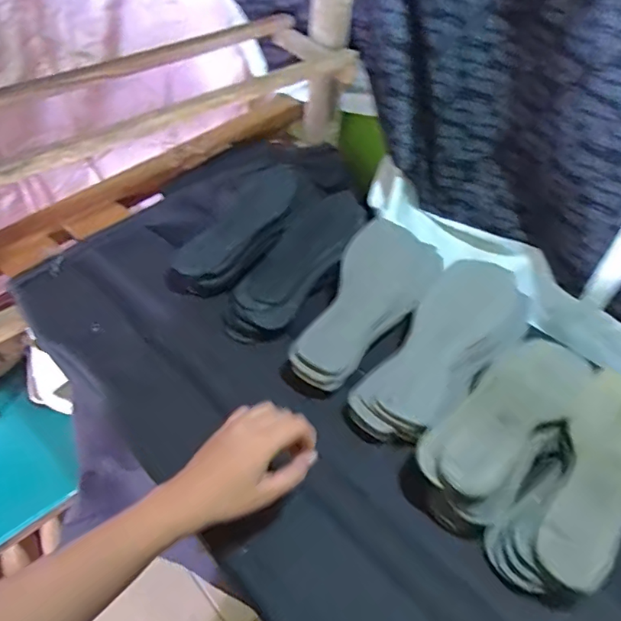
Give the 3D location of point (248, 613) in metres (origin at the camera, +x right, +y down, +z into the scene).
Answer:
(-0.143, 0.684, 1.197)

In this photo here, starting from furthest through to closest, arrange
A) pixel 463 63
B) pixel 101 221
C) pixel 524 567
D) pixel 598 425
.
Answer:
pixel 101 221 → pixel 463 63 → pixel 598 425 → pixel 524 567

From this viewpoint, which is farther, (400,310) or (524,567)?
(400,310)

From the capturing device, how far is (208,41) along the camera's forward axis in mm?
820

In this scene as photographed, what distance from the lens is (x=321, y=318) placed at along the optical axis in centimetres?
60.2

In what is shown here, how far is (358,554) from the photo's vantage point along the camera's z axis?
22.68 inches

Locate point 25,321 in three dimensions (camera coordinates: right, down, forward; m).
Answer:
(-0.385, 0.013, 0.669)

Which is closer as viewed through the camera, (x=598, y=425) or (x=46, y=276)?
(x=598, y=425)

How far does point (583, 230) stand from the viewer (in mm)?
720

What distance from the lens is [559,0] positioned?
1.977 ft

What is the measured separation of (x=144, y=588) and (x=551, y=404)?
1.011 m

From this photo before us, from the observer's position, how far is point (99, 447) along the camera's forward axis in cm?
76.6

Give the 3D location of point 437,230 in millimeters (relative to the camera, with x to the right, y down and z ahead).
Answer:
(221, -143, 880)

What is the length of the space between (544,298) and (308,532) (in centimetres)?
55.5

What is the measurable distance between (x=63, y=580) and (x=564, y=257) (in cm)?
74.5

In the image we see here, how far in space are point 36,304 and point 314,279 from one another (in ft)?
1.232

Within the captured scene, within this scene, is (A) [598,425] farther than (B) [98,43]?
No

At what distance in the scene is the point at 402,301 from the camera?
640 millimetres

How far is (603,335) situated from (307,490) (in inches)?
20.69

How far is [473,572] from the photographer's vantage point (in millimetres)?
525

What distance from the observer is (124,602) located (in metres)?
1.137

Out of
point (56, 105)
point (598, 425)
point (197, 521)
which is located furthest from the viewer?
point (56, 105)

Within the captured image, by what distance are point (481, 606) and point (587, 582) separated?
11.5 centimetres
